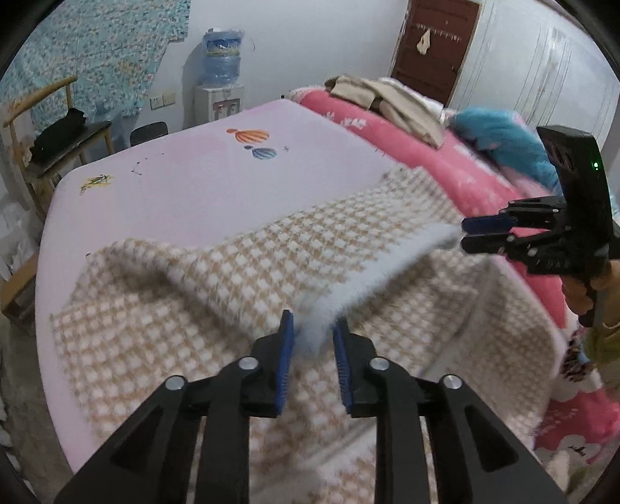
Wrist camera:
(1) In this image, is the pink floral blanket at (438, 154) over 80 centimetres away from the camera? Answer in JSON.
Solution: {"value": false}
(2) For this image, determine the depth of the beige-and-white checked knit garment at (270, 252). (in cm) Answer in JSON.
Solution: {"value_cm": 17.3}
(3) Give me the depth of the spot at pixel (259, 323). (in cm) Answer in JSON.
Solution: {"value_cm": 13.5}
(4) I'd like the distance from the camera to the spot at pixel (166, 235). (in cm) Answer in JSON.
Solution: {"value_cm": 20.9}
